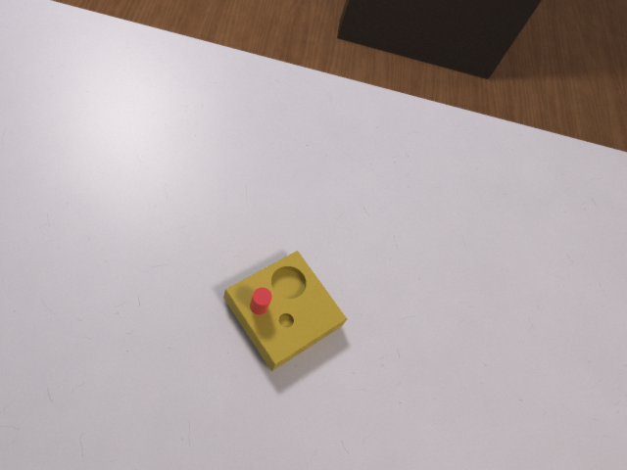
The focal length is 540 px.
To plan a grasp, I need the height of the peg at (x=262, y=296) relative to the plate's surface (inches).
0.7 in.
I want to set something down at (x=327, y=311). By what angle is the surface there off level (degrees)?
0°.
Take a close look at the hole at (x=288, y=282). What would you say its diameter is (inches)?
1.0 in.
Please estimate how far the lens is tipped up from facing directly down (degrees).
32°.
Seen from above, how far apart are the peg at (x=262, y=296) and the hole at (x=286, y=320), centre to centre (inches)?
0.8 in.
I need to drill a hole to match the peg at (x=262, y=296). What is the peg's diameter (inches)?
0.5 in.
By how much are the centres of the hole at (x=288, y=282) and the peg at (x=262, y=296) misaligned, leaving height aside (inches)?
1.1 in.
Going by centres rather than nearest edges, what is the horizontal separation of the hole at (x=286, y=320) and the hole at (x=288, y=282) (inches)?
1.1 in.
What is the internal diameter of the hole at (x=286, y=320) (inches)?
0.4 in.
